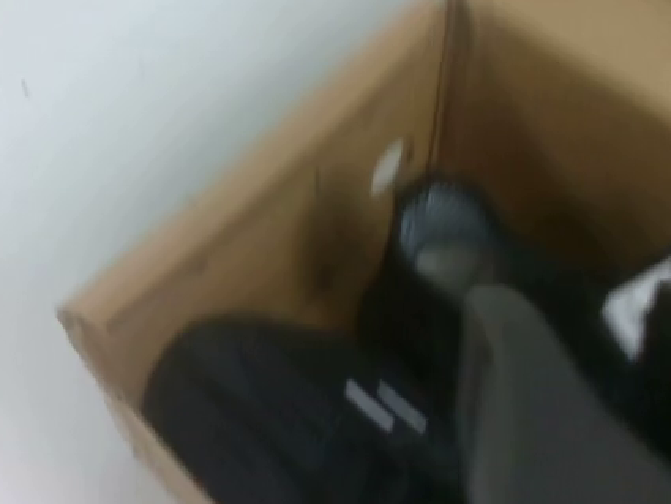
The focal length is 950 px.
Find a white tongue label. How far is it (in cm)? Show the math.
Position in the image: (629, 305)
Endpoints: (616, 338), (662, 261)
Size in pixels = sqrt((662 - 616)^2 + (338 - 261)^2) = 90 px
True size: about 3.2 cm
Distance from the camera = focal length * true size / size in pixels = 950 * 3.2 / 90 = 33.8 cm
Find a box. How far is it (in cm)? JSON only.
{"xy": [566, 79], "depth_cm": 37.8}
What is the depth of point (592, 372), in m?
0.336
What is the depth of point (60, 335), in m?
0.480
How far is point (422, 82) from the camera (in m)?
0.427
